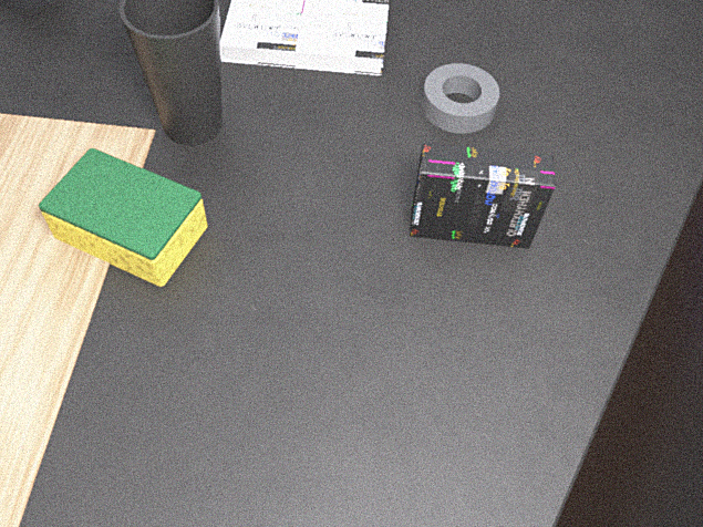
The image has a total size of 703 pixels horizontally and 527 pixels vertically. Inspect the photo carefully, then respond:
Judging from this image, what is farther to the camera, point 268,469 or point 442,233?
point 442,233

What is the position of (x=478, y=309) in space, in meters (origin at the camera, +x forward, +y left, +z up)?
(0.511, -0.087, -0.031)

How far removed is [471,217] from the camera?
0.52 m

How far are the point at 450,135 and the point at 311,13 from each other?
0.17 meters

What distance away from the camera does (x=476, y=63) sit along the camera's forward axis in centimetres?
64.8

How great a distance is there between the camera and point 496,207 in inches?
19.87

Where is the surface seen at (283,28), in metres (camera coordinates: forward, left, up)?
(0.638, 0.058, 0.201)

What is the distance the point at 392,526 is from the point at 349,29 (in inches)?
16.18

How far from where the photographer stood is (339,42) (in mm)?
630

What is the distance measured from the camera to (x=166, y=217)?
495 millimetres

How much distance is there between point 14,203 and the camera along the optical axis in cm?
54.5

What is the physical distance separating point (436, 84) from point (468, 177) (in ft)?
0.50

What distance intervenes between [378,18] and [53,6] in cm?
29.2

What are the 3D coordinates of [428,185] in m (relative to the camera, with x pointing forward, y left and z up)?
(0.492, -0.051, 0.051)

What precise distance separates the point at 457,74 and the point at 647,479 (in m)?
0.34

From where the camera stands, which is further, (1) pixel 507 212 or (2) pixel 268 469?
(1) pixel 507 212

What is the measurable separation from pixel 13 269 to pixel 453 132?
0.34m

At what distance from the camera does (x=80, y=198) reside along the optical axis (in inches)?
19.73

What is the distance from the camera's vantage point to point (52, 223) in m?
0.51

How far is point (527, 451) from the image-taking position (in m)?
0.46
